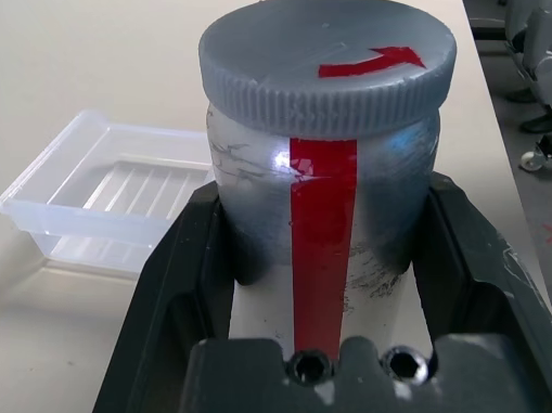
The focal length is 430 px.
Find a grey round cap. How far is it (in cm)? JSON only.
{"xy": [310, 65], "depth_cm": 7.5}
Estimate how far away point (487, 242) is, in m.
0.085
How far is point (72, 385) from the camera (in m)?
0.178
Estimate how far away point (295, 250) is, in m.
0.090
